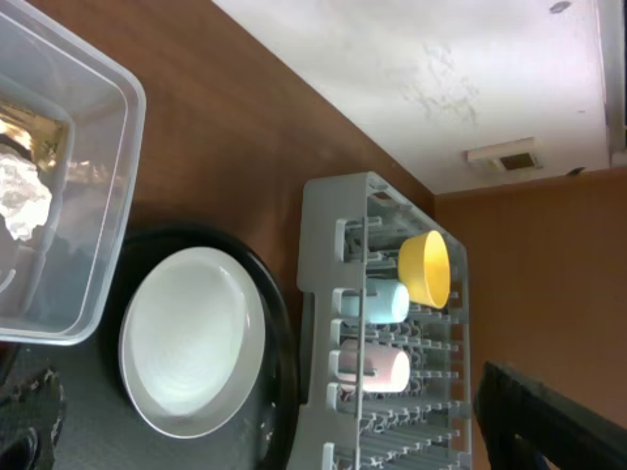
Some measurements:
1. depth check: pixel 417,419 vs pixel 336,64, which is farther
Checking pixel 417,419 against pixel 336,64, the farther from the camera turns out to be pixel 417,419.
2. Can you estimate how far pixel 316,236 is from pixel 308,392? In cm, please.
A straight line from pixel 308,392 to pixel 316,236 would be 20.9 centimetres long.
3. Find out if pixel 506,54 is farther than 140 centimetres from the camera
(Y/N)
N
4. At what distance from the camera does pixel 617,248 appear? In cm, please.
Pixel 617,248 lies at roughly 92.2 centimetres from the camera.
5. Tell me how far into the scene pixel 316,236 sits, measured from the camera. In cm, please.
Relative to the camera, pixel 316,236 sits at a depth of 60.6 centimetres.
